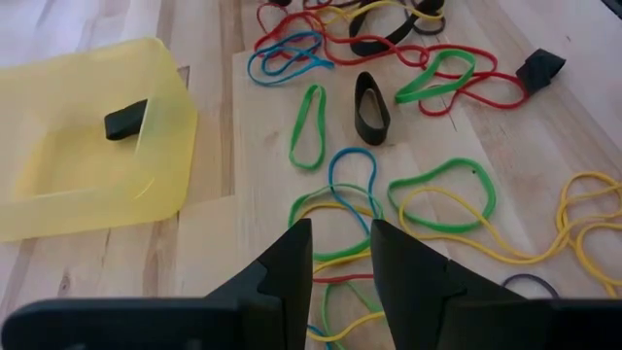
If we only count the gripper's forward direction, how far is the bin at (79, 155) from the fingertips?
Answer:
roughly 17 centimeters
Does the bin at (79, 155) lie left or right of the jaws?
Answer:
left
